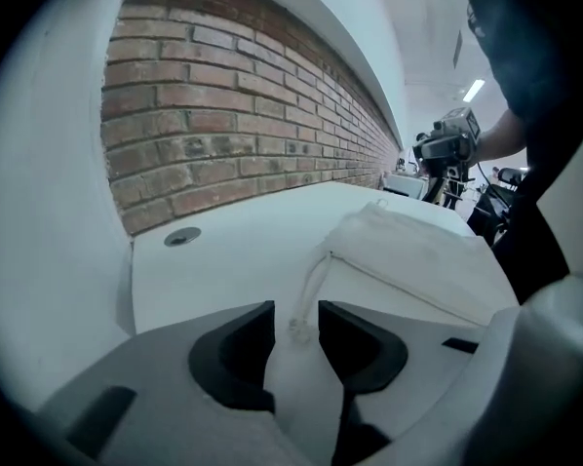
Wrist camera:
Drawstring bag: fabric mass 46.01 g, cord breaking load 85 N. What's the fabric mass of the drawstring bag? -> The bag's fabric mass is 46.01 g.
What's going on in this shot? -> A gripper's view of a white table by a brick wall, with a pale drawstring bag lying flat on it and a person in dark clothing holding a device on the right.
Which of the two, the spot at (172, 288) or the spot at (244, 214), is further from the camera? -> spot at (244, 214)
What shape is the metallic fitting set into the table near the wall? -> It's round, like a small disc.
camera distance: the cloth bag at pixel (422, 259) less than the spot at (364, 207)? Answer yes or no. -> Yes.
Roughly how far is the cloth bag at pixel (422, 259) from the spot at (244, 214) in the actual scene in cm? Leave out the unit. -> 33.9
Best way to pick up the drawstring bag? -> Pinch a fold of fabric and lift gently.
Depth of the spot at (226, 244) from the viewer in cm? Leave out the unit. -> 21.6
